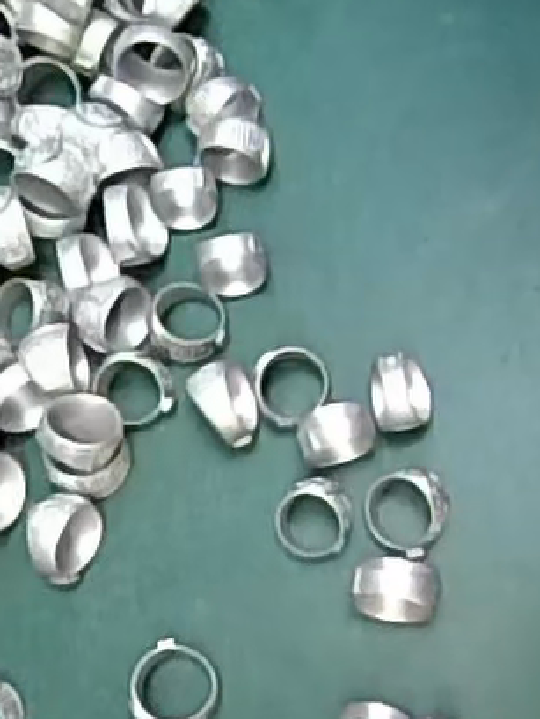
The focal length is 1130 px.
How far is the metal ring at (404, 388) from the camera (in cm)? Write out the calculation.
Edge pixels: (400, 352), (400, 435)
Physical span ≈ 2.7 cm
Apparent span = 435 - 352 = 83 px
Depth = focal length * physical span / apparent span = 1130 * 2.7 / 83 = 36.8 cm
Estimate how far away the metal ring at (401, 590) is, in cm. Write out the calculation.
Edge pixels: (351, 589), (441, 589)
Physical span ≈ 2.8 cm
Apparent span = 441 - 351 = 90 px
Depth = focal length * physical span / apparent span = 1130 * 2.8 / 90 = 35.2 cm
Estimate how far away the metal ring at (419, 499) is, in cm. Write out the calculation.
Edge pixels: (409, 469), (408, 558)
Physical span ≈ 2.8 cm
Apparent span = sqrt((409 - 408)^2 + (558 - 469)^2) = 89 px
Depth = focal length * physical span / apparent span = 1130 * 2.8 / 89 = 35.6 cm
